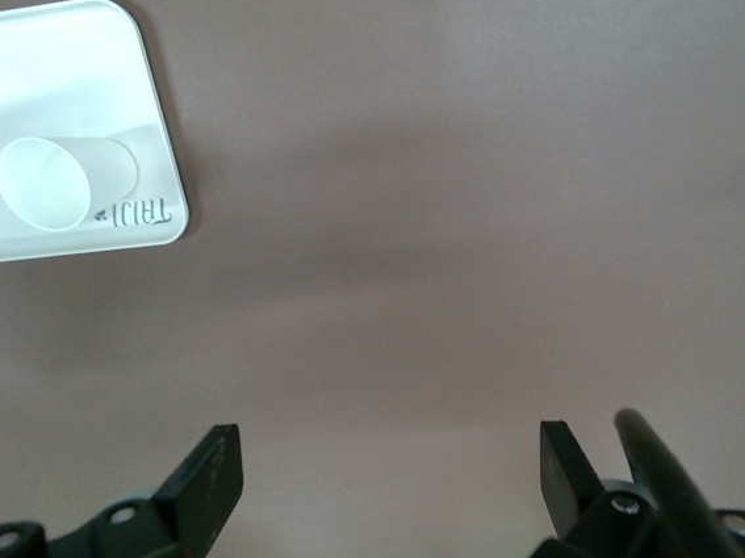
Input: How far is the cup from where the fingertips are? Tell me briefly.
Output: About 42.2 cm.
